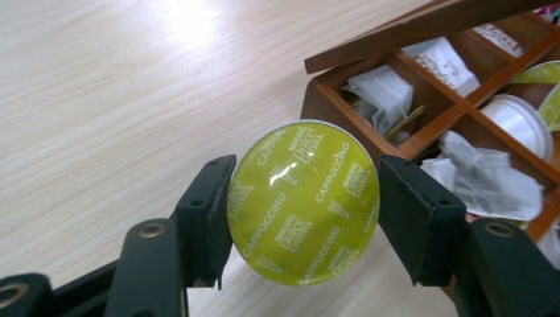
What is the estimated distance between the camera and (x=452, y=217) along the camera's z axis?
0.063m

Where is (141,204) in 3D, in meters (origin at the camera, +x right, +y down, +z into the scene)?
(-0.086, 0.028, 0.177)

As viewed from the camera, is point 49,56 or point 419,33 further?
point 49,56

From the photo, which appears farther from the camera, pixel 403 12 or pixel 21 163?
pixel 403 12

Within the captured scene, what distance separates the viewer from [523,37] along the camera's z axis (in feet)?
0.738

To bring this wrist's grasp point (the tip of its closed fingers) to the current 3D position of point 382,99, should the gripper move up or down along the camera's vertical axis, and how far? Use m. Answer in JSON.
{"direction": "up", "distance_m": 0.042}

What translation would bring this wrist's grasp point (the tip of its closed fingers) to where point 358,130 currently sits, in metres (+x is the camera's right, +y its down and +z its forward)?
(0.033, -0.023, 0.041)

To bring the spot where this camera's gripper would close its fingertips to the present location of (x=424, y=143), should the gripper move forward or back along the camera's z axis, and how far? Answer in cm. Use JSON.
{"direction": "forward", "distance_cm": 3.6}

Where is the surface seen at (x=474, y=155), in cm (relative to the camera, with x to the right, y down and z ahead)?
(10.9, -0.2, 16.0)

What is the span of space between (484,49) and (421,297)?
0.563 ft

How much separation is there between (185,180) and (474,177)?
168mm

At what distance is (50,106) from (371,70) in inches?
8.89

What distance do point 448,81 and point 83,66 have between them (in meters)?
0.273

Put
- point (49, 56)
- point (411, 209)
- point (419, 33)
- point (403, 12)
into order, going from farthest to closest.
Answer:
point (403, 12)
point (49, 56)
point (419, 33)
point (411, 209)

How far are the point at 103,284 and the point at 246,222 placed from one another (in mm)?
36

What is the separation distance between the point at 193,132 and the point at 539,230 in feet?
0.664

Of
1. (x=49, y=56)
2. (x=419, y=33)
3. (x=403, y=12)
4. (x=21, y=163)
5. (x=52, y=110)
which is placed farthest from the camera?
(x=403, y=12)

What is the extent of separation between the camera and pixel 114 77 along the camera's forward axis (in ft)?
0.727

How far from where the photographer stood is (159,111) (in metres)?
0.211

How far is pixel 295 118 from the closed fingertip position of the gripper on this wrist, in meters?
0.111

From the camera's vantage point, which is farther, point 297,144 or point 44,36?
point 44,36

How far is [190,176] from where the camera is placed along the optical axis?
0.620 ft

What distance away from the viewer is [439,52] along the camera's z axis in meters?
0.206

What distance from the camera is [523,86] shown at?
0.634ft

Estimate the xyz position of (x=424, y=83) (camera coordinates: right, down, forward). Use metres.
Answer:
(0.090, -0.047, 0.177)

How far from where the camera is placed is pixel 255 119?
8.43 inches

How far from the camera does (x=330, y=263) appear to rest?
8.7cm
